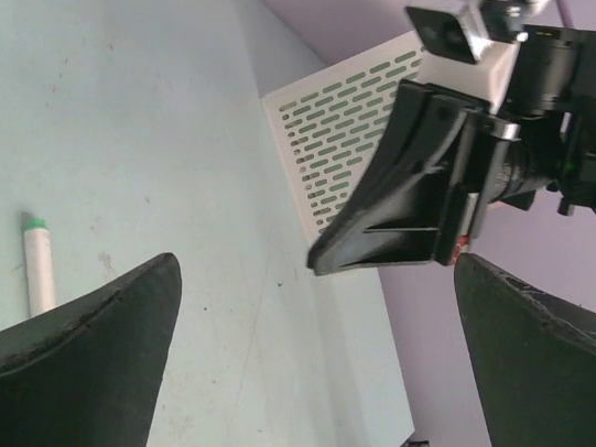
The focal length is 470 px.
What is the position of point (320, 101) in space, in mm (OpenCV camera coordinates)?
(29, -156, 602)

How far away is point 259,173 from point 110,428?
0.479 m

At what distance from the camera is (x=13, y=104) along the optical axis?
1.013ft

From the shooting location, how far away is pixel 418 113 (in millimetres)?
267

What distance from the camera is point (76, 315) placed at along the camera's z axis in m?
0.098

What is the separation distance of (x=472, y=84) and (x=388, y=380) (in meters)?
0.605

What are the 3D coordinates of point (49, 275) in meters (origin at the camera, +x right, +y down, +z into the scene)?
(-0.151, 0.032, 0.295)

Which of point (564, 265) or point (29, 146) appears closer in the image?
point (29, 146)

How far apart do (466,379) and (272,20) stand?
0.692 m

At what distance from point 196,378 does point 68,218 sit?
0.161 m

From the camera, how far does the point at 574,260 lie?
0.763 metres

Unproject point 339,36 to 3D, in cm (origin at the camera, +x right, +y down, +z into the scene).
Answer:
(7.7, -34.2, 85.4)

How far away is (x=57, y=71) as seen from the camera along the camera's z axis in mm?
348

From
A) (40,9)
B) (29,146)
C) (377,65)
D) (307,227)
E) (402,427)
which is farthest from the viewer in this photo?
(402,427)

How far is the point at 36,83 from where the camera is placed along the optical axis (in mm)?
329

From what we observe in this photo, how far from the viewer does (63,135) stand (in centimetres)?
33.6

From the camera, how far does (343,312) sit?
68.1 cm

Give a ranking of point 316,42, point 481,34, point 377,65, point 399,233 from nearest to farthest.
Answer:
point 481,34
point 399,233
point 377,65
point 316,42

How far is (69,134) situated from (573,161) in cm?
35.2

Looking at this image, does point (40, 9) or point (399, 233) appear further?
point (40, 9)

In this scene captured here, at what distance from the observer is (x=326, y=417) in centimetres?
55.6

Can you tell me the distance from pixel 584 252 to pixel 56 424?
848 mm

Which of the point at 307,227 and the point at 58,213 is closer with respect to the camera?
the point at 58,213
